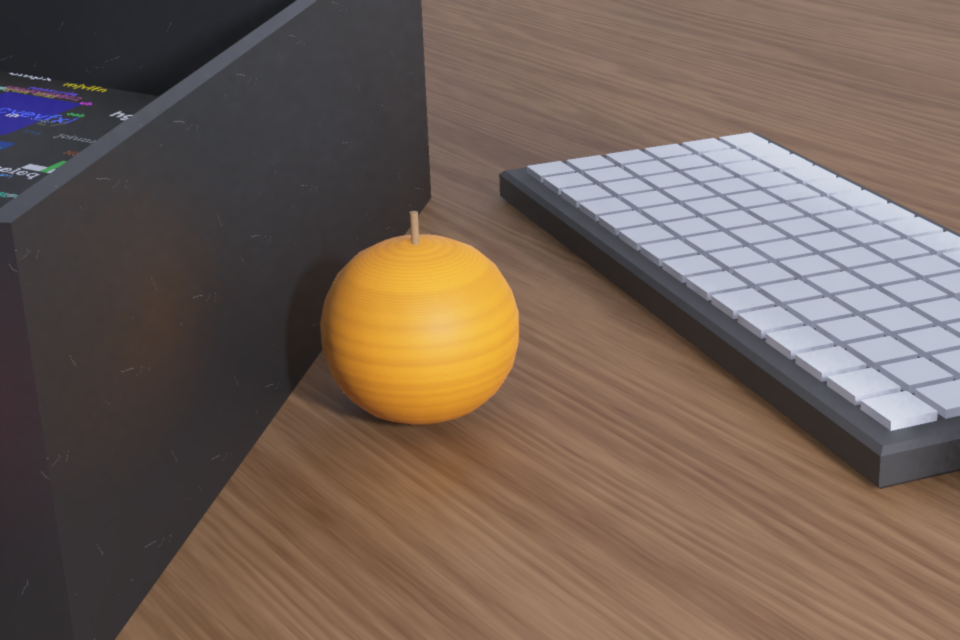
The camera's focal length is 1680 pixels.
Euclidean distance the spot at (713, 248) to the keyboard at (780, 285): 2 inches.
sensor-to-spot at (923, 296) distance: 23 inches.
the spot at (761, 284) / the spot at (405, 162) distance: 7 inches.
